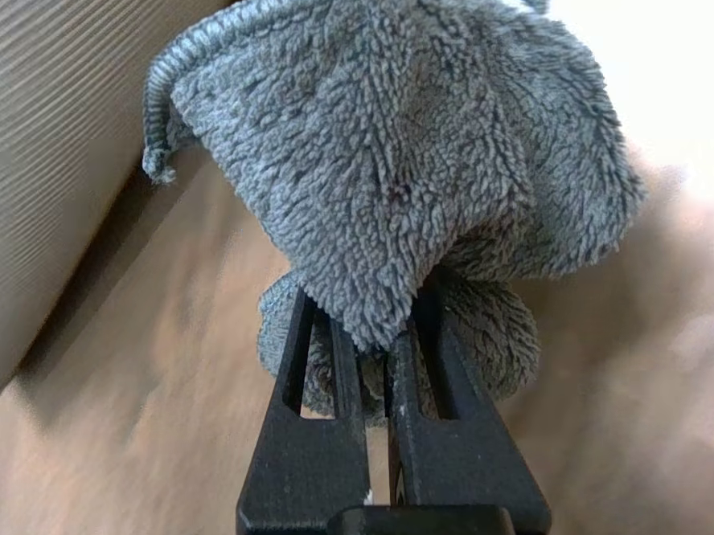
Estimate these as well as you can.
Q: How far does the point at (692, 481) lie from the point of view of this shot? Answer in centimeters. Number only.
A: 18.0
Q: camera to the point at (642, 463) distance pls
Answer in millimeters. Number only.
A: 187
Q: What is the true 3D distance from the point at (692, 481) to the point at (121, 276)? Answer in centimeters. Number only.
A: 31.0
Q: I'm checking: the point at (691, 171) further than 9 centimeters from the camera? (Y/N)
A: Y
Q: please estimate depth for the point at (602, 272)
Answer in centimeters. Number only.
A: 18.7
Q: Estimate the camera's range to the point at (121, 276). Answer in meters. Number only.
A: 0.325
